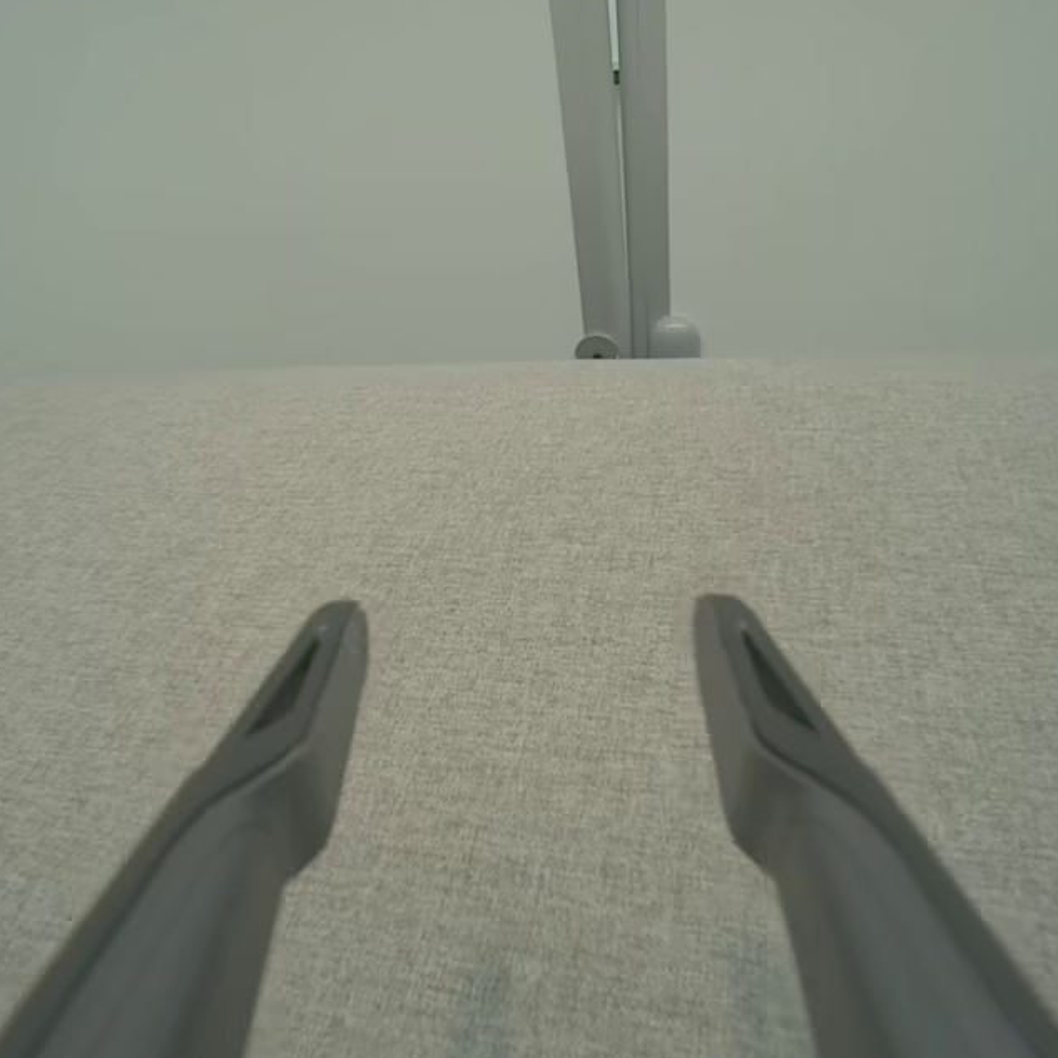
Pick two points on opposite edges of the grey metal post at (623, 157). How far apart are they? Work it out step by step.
Physical span ≈ 7.0 cm
Opposite edges: (566, 162), (666, 154)
Span in the image = √((666 − 566)² + (162 − 154)²) = 100 px
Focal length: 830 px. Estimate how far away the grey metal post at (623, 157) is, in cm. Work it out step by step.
Distance = focal length × physical span ÷ span in the image = 830 × 7.0 ÷ 100 = 58.1 cm
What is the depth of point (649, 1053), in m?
0.138
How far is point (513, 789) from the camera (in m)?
0.179
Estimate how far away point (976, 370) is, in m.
0.308
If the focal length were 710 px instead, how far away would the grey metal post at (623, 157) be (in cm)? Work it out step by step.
Distance = focal length × physical span ÷ span in the image = 710 × 7.0 ÷ 100 = 49.7 cm
